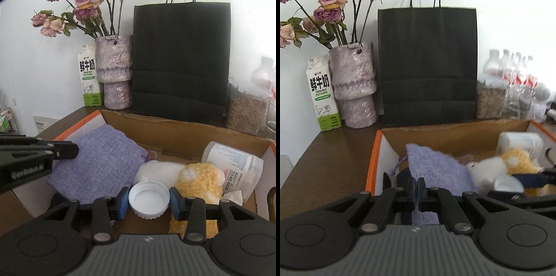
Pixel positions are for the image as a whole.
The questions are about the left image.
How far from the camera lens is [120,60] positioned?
0.417m

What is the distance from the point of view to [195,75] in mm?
340

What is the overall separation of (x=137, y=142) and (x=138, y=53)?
9.71 inches

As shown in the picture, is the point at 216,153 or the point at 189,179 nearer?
the point at 189,179

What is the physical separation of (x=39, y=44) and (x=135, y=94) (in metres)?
0.763

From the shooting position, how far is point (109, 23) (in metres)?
0.385

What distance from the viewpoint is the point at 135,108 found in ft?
1.533

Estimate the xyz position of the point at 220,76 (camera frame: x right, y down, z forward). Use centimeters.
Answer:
(18.4, -14.6, 30.7)

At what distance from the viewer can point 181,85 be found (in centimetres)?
37.1

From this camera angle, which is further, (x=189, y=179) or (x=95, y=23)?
(x=95, y=23)

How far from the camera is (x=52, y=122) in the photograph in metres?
0.952

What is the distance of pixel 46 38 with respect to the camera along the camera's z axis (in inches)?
24.85

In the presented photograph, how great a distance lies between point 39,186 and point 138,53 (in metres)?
0.380

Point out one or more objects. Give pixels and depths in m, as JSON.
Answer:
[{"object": "white screw cap", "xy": [149, 198], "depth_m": 0.130}, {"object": "milk carton", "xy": [88, 78], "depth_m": 0.514}, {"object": "white plastic jar", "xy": [234, 166], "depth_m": 0.166}, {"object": "cardboard box", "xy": [191, 136], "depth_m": 0.251}]

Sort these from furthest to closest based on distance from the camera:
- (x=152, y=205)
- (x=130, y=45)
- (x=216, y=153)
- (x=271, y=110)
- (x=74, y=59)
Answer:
1. (x=74, y=59)
2. (x=130, y=45)
3. (x=271, y=110)
4. (x=216, y=153)
5. (x=152, y=205)

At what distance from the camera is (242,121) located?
1.096ft

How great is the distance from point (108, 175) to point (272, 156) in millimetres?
240

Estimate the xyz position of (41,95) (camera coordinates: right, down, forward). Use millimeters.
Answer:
(-640, -291, 879)
